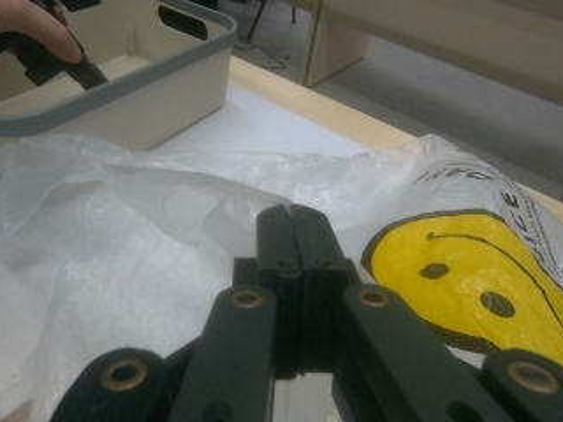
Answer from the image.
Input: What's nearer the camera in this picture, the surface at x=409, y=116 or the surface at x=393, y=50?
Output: That would be the surface at x=409, y=116.
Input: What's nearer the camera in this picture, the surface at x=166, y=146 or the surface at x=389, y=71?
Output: That would be the surface at x=166, y=146.
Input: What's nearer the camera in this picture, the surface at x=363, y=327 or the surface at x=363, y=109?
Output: That would be the surface at x=363, y=327.
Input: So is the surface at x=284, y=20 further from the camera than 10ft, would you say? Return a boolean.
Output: False
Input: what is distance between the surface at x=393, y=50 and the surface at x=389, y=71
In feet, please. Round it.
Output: They're about 1ft apart.
